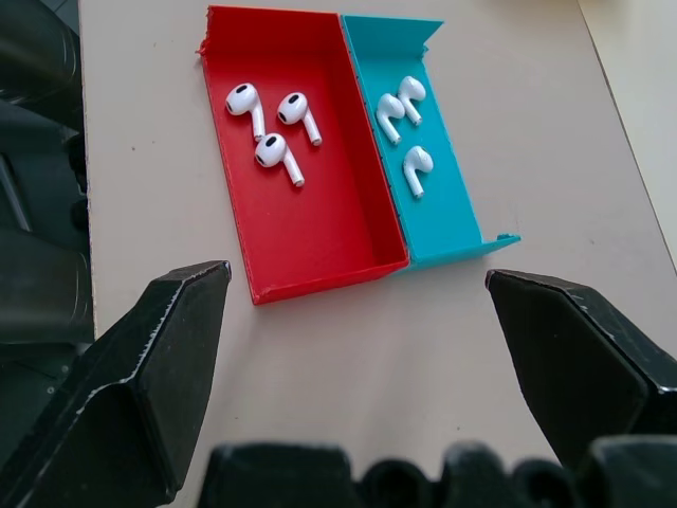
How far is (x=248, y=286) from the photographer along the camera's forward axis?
0.672 feet

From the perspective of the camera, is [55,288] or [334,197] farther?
[55,288]

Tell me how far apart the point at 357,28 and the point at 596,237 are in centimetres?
21.3

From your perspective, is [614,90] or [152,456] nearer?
[152,456]

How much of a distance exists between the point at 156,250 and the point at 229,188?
47mm

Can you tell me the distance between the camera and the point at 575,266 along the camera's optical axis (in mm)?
276

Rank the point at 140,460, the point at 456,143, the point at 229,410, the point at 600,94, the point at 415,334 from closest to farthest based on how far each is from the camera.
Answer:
the point at 140,460 → the point at 229,410 → the point at 415,334 → the point at 456,143 → the point at 600,94

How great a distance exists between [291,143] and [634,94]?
0.306 metres

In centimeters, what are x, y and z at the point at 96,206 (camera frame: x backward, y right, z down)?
(-19.4, -11.0, -2.1)

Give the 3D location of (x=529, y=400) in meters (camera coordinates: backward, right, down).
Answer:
(-0.086, 0.041, 0.031)

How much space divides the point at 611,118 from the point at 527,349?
331 millimetres

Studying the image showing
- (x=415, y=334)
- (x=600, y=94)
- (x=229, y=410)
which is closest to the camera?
(x=229, y=410)

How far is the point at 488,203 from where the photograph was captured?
0.874ft

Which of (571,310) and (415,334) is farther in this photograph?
(415,334)

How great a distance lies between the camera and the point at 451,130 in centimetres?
27.4

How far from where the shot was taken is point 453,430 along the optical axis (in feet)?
0.703

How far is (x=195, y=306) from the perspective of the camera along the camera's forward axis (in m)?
0.079

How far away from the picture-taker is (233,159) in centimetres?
21.9

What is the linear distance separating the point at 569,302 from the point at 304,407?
5.87 inches

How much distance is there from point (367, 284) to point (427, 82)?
14.7 centimetres

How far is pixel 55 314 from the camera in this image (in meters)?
0.352

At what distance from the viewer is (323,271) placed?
21.6 cm

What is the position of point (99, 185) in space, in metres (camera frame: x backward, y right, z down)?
(-0.197, -0.111, -0.031)
